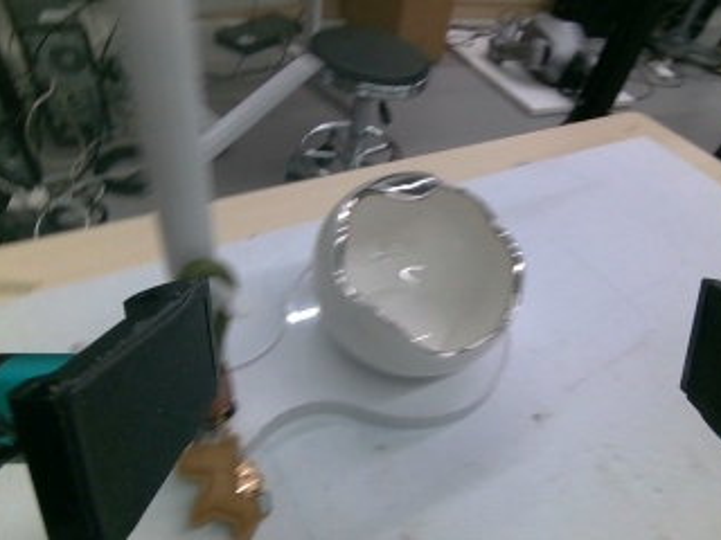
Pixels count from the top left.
Pixel column 591, row 100 is how far from the ornament at column 224, row 487? Answer in a sentence.
I'd say 156.9 cm.
Can you estimate how far pixel column 32, row 37 is from the stick at column 179, row 147? Answer in a sentence.
I'd say 151.0 cm.
Work out whether the ornament at column 224, row 487 or the stick at column 179, row 147 is the more distant one. Answer in a sentence.
The ornament sits farther back.
